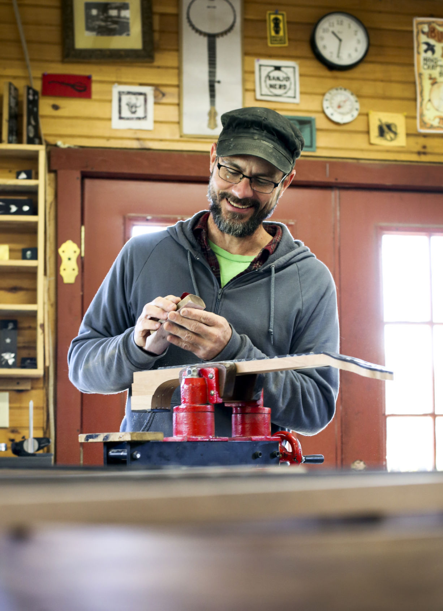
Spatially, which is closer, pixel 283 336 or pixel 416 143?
pixel 283 336

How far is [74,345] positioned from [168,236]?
423mm

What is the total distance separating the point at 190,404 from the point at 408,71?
3043 mm

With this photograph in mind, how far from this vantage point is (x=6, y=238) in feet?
10.4

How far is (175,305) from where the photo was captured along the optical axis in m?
1.20

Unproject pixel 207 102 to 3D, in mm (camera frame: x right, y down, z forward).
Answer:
(-70, -1042, 3318)

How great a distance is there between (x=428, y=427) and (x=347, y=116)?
170 cm

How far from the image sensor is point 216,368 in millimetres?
1123

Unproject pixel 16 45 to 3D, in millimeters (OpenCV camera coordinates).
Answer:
(-1034, -1314, 3254)

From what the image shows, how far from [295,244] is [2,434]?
1884 mm

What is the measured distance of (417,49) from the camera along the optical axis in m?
3.56

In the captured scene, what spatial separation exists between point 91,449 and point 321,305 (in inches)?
69.3

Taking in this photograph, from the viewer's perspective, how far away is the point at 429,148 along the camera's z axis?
353 centimetres

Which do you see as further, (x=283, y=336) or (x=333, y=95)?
(x=333, y=95)

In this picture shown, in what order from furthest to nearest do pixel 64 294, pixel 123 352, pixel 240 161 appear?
1. pixel 64 294
2. pixel 240 161
3. pixel 123 352

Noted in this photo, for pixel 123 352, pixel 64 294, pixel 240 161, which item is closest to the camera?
pixel 123 352

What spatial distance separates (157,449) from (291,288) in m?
0.77

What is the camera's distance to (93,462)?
2992mm

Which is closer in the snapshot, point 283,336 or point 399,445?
point 283,336

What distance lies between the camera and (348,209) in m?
3.45

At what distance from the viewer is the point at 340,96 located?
3449 mm

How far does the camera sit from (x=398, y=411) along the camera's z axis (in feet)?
11.0

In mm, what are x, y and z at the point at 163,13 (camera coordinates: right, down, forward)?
(-302, -1518, 3350)
